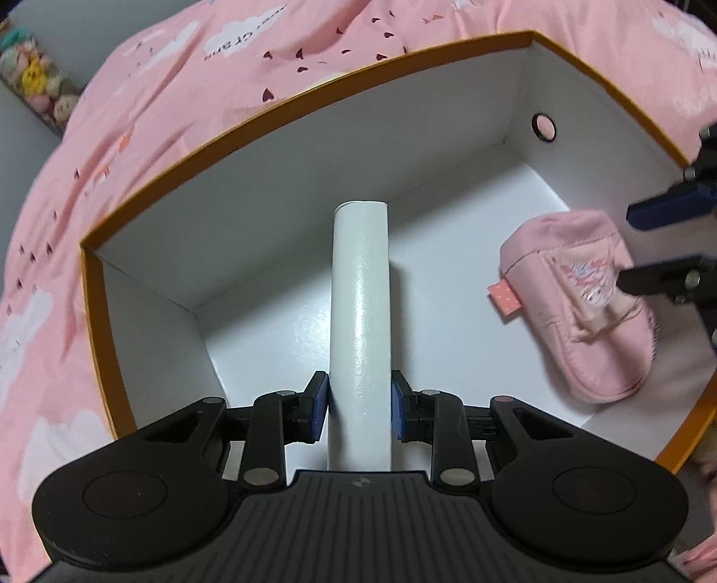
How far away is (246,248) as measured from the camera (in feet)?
0.662

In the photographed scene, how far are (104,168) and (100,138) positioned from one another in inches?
3.07

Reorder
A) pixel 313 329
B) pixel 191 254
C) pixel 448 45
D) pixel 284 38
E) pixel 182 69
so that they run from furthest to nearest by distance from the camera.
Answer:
1. pixel 182 69
2. pixel 284 38
3. pixel 313 329
4. pixel 191 254
5. pixel 448 45

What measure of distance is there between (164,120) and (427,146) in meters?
0.316

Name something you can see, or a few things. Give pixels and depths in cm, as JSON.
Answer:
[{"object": "orange-rimmed white box", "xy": [313, 148], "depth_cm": 16.0}, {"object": "long white cardboard carton", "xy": [359, 314], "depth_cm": 14.8}]

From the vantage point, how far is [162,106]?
1.124 feet

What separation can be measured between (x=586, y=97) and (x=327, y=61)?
0.248m

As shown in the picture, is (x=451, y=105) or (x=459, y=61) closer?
(x=459, y=61)

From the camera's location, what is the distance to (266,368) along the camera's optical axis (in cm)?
20.9

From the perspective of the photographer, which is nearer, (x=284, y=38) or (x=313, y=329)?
(x=313, y=329)

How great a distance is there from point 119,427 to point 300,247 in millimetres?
171

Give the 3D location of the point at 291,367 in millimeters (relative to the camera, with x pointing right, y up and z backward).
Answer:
(-44, -44, -207)

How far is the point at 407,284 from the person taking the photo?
21.8cm

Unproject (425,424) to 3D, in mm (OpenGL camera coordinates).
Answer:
(21, -41, -101)

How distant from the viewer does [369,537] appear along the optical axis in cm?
4.3

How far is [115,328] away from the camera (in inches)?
5.00

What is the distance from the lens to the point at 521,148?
0.232m

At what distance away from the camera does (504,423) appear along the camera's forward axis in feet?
0.256
